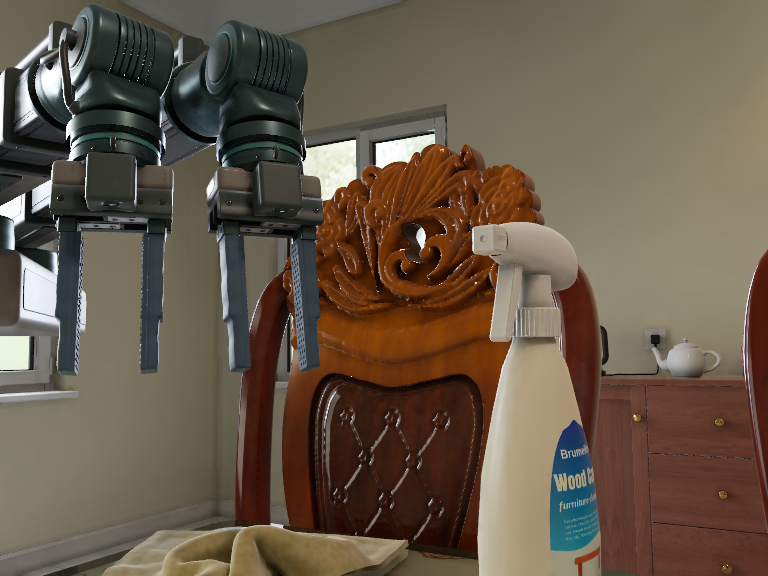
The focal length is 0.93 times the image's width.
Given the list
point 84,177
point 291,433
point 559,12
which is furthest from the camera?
point 559,12

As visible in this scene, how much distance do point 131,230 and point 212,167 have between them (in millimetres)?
3951

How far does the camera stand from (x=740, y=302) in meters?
2.933

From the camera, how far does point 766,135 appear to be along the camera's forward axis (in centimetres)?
292.8

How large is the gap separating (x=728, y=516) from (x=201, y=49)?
2499mm

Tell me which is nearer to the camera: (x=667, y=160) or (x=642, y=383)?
(x=642, y=383)

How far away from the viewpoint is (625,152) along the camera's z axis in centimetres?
320.0

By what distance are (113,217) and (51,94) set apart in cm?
15.8

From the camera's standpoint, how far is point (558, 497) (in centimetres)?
43.1

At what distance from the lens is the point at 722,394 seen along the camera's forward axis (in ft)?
8.352

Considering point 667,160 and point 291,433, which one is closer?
point 291,433

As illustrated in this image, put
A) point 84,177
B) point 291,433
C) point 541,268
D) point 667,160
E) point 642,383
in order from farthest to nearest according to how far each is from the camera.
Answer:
point 667,160, point 642,383, point 291,433, point 84,177, point 541,268

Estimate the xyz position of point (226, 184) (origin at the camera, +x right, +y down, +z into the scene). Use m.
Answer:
(-0.115, -0.075, 0.524)

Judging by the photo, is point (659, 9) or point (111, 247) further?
point (111, 247)

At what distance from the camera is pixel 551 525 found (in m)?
0.426

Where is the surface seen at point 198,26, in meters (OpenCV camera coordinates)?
(-1.055, -1.487, 4.092)

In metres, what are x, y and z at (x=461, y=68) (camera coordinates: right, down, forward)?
(0.391, -1.106, 3.627)

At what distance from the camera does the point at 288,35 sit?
4192 mm

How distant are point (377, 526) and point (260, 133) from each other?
44.7 centimetres

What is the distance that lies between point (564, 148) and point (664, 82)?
1.643 feet

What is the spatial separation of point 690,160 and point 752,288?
269.0cm

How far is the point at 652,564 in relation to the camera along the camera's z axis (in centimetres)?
262.1

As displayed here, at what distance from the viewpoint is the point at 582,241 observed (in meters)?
3.267
